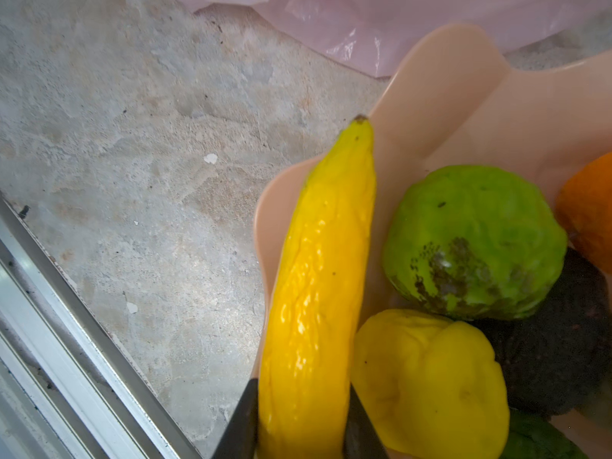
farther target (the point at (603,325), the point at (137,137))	point at (137,137)
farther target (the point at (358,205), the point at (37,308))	point at (37,308)
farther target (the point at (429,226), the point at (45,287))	point at (45,287)
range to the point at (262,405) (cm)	7
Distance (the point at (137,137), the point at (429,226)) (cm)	20
